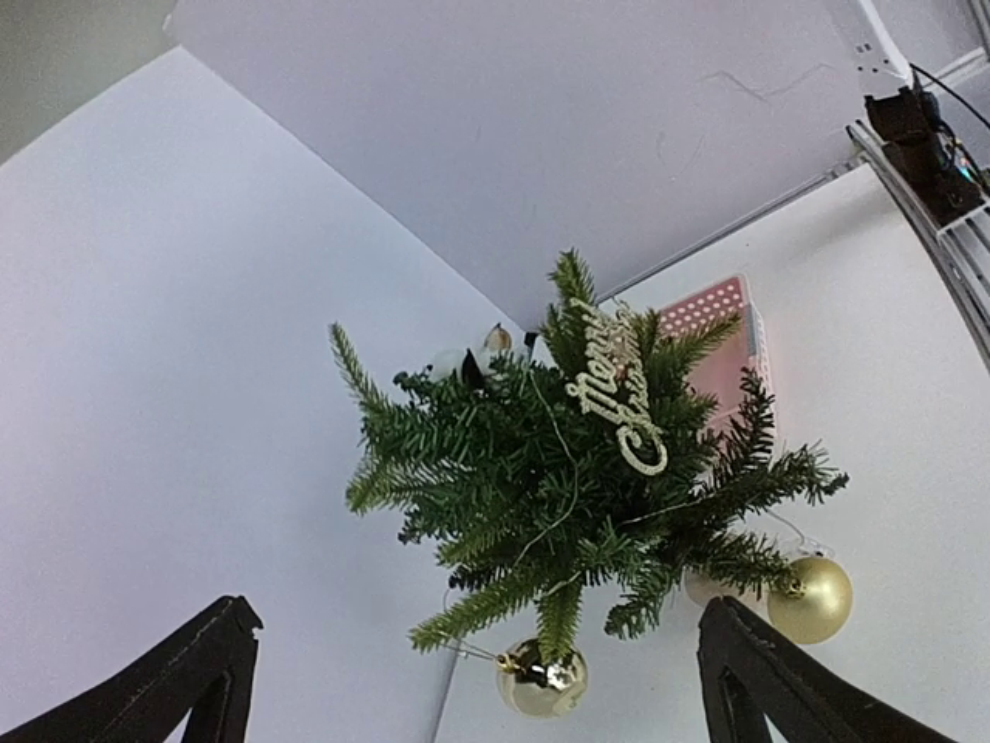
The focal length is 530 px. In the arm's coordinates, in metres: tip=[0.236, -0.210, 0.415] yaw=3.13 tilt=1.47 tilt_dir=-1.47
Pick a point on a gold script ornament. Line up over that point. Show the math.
Gold script ornament: pixel (599, 381)
Going straight down, the gripper lands at: (872, 742)
Gap right in the picture ≈ -0.001 m
Gap up in the picture ≈ 0.163 m
Picture right, in the arm's axes = (cos(yaw), sin(yaw)) = (cos(3.13), sin(3.13)) = (-1.000, 0.012)
Picture up, in the arm's axes = (-sin(yaw), cos(yaw)) = (-0.012, -1.000)
Move = gap right × picture right + gap up × picture up = -0.001 × (-1.000, 0.012) + 0.163 × (-0.012, -1.000) = (-0.001, -0.163) m
Goal = tip + move = (0.236, -0.210) + (-0.001, -0.163) = (0.235, -0.373) m
Length of the move = √((-0.001)² + (-0.163)²) = 0.163 m
Already lined up (within 0.02 m)? 0.163 ≥ 0.02, so no
